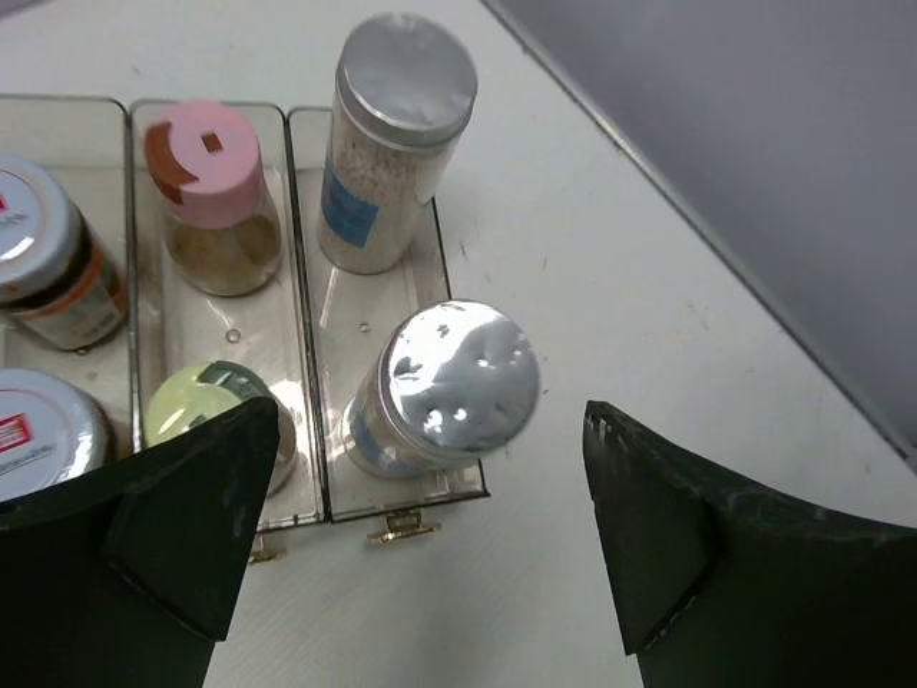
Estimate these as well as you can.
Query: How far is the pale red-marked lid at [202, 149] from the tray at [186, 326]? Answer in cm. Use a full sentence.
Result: The distance of the pale red-marked lid at [202, 149] from the tray at [186, 326] is about 12.0 cm.
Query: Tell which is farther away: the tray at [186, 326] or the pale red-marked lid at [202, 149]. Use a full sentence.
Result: Comparing the tray at [186, 326] with the pale red-marked lid at [202, 149], the object at greater depth is the tray.
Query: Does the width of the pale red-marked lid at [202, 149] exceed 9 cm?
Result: No.
